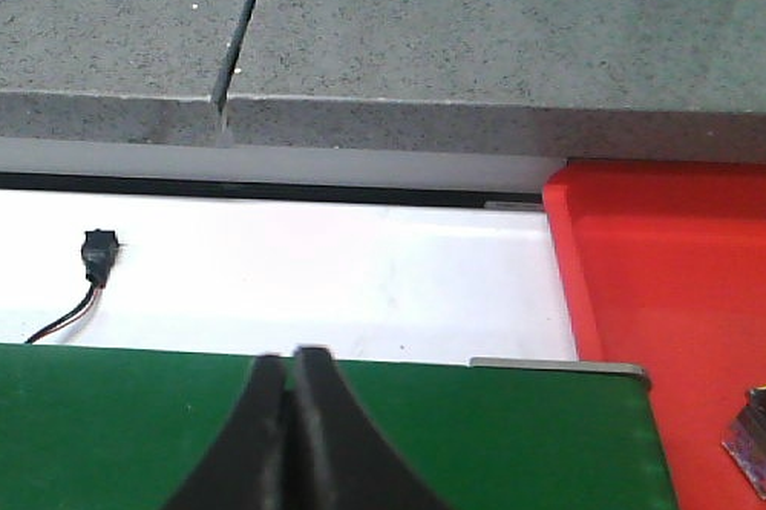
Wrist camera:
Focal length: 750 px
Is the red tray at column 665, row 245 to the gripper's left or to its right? right
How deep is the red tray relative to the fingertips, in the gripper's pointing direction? 13.7 inches
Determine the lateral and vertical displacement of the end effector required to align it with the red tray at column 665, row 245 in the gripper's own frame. right by 9.3 inches, then down by 4.9 inches
